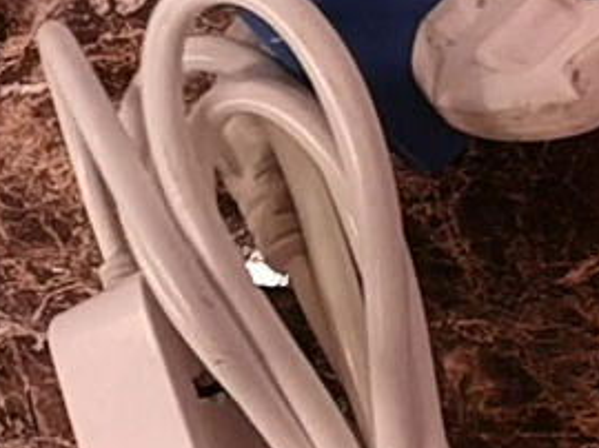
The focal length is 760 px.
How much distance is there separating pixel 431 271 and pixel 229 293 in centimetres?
7.3

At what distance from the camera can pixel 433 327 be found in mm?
184

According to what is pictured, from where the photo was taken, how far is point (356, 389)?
135mm

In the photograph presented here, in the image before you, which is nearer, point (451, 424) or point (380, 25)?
point (380, 25)

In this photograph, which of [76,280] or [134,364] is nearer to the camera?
[134,364]

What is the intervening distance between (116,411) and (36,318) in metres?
0.10

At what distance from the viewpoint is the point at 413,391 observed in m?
0.13

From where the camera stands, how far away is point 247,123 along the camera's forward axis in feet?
0.44

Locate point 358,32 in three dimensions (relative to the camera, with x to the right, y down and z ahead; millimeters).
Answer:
(10, -32, 125)

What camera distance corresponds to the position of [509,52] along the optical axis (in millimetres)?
120

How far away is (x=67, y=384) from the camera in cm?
17.0

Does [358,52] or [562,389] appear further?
[562,389]

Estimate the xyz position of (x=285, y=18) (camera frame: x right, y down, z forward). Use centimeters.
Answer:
(-0.2, -3.1, 11.1)

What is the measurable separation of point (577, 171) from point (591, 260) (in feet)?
0.07

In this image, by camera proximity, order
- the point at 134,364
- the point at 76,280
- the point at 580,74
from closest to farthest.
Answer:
the point at 580,74, the point at 134,364, the point at 76,280

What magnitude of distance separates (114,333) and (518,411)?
3.75 inches

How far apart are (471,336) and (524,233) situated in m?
0.03

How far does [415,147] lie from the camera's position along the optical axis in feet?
0.51

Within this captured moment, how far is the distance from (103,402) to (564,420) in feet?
0.35

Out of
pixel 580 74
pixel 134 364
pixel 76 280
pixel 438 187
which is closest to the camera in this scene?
pixel 580 74

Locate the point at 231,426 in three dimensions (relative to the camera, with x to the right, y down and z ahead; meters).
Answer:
(-0.015, 0.045, 0.163)

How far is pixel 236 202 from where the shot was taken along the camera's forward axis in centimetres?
15.0

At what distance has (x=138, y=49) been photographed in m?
0.24
